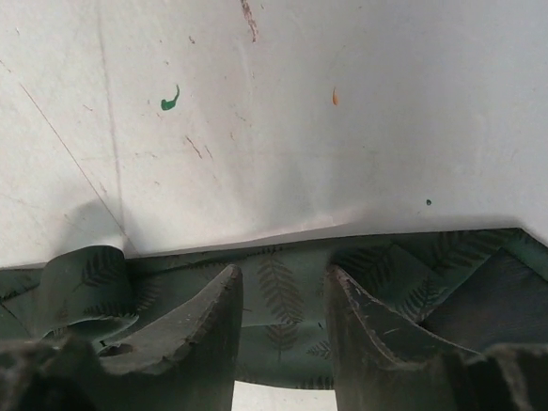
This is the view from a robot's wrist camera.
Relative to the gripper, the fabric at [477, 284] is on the right.
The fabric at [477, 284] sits 12.9 cm from the camera.
